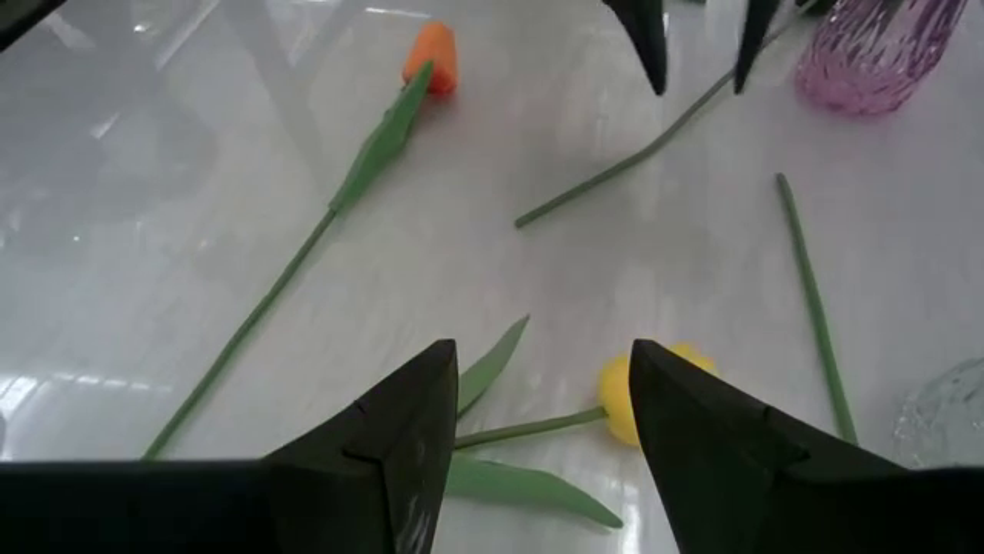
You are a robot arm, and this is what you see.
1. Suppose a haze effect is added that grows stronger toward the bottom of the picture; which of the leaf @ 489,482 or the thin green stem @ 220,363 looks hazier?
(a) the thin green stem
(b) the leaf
b
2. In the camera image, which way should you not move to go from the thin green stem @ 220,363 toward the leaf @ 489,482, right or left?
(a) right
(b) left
b
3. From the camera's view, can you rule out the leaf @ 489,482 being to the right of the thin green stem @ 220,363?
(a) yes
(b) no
b
